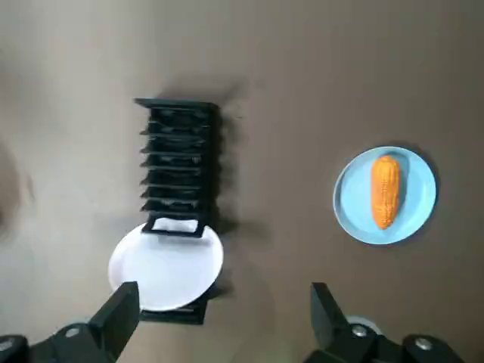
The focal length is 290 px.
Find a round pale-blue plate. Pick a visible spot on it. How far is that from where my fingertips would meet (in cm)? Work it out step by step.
Where the fingertips would meet: pixel (226, 285), depth ≈ 15.6 cm
Round pale-blue plate: pixel (352, 206), depth ≈ 55.4 cm
Forward = object depth − fingertip depth = 55.4 − 15.6 = 39.8 cm
Right of the fingertips ≈ 21.5 cm
Down from the fingertips ≈ -1.0 cm
Straight-line distance = √(forward² + right² + down²) = √(39.8² + 21.5² + (-1.0)²) = 45.2 cm
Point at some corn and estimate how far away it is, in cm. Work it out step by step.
Location: (386, 169)
Edges: (383, 229), (386, 156)
Span in pixels = √((386 − 383)² + (229 − 156)²) = 73 px
Actual span ≈ 13.5 cm
Distance from the camera = focal length × actual span / span in pixels = 290 × 13.5 / 73 = 53.6 cm
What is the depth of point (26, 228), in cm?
58.6
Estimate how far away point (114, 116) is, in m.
0.532
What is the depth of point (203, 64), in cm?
50.8
